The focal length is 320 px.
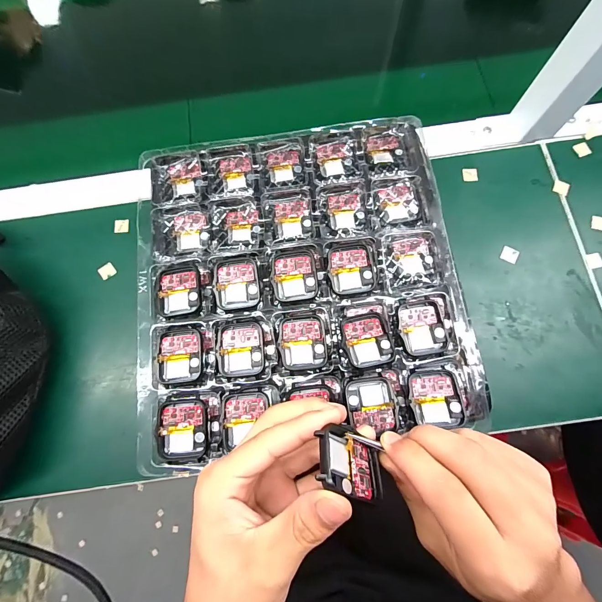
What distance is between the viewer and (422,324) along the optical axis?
0.263 m

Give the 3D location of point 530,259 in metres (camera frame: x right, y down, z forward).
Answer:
(0.241, -0.043, 0.341)

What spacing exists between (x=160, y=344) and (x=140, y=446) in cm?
7.8

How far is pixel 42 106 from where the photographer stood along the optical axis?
89.5cm

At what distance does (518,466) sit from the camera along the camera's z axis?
185mm

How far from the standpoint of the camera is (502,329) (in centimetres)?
32.6

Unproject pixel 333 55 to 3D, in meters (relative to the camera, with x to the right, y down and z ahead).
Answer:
(0.065, -0.496, 0.655)

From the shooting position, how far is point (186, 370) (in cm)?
26.3

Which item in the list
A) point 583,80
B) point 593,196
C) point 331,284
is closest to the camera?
point 331,284

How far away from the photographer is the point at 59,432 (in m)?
0.318

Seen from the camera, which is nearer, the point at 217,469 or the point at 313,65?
the point at 217,469

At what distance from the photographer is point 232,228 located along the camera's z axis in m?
0.305

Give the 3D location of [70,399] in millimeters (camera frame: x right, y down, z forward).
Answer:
(-232, 99, 327)

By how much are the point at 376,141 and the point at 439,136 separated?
110 millimetres

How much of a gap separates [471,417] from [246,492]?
0.172 metres

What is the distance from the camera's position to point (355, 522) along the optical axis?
387mm

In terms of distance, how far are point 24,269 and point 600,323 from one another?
60.0 cm

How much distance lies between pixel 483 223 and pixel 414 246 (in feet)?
0.410

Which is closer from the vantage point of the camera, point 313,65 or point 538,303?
point 538,303

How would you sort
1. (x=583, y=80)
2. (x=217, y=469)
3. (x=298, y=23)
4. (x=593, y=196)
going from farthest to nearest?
(x=298, y=23)
(x=593, y=196)
(x=583, y=80)
(x=217, y=469)

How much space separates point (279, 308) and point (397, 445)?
0.459 ft

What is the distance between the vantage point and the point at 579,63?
28.5 cm

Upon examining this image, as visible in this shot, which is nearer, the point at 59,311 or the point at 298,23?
the point at 59,311
